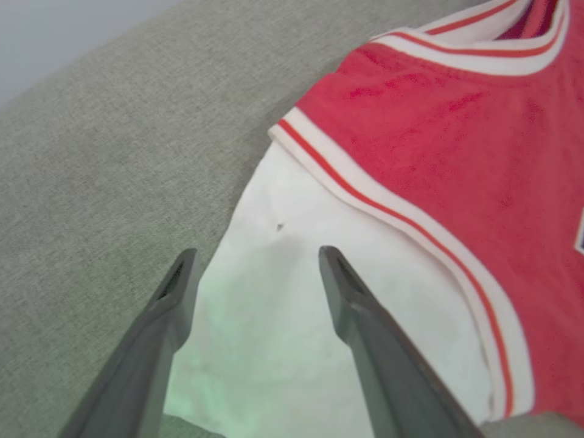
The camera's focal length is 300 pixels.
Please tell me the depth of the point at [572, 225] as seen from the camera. Roughly 18.2 cm from the viewpoint.
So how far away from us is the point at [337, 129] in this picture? Maybe 18.6 cm.
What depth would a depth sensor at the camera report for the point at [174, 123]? Maybe 18.6 cm.
